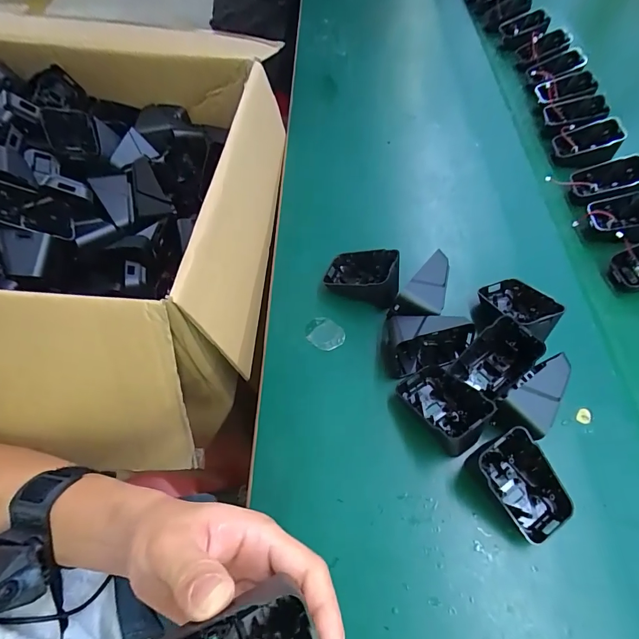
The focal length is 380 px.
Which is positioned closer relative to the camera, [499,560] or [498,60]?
[499,560]

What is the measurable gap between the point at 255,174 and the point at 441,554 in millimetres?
527

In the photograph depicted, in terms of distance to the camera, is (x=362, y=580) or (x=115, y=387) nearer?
(x=362, y=580)

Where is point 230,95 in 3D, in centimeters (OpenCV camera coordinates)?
(-10.8, -27.6, 51.9)

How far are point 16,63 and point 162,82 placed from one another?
193mm

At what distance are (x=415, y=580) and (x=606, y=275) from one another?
33.9 centimetres

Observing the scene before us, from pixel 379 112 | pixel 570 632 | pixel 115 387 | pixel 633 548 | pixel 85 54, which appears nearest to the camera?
pixel 570 632

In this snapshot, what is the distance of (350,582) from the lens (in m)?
0.234

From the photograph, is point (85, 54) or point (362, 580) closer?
point (362, 580)

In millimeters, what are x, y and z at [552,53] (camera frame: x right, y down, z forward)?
(331, -370, 554)

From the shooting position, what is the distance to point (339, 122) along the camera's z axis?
2.097 feet

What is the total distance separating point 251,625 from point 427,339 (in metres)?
0.240

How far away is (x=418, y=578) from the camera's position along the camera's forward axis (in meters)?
0.231

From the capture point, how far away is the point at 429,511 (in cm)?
25.3

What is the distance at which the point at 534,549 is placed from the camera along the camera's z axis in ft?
0.761

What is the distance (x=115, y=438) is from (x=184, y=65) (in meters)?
0.431

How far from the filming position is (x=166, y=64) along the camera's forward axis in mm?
500

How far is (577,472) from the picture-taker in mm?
257

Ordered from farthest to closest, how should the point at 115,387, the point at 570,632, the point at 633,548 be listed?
the point at 115,387 → the point at 633,548 → the point at 570,632

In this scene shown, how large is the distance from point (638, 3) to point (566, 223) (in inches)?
41.51

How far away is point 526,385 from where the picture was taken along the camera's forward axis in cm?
25.6

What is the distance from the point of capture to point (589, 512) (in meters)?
0.243

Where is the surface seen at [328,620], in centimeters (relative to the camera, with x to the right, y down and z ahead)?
(0.4, 13.3, 15.6)
